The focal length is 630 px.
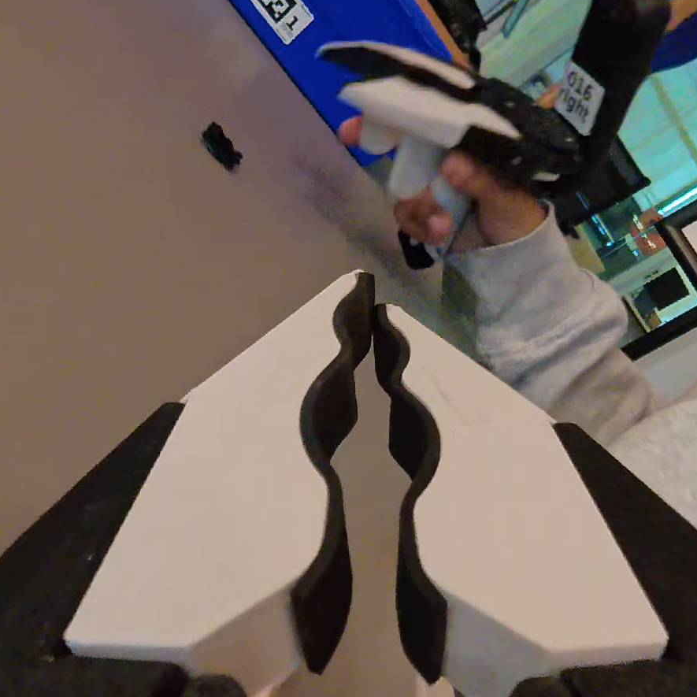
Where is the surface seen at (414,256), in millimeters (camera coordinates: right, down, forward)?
(49, -65, 448)

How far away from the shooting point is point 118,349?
199mm

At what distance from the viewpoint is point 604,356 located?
0.415 meters

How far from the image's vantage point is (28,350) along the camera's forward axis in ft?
0.567

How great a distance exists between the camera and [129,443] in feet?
0.302

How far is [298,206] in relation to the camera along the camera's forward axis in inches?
15.04

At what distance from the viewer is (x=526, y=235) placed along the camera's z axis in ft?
1.278

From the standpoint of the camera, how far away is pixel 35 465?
0.156 metres

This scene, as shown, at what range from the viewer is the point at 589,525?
0.249ft

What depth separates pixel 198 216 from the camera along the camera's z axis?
0.926 ft
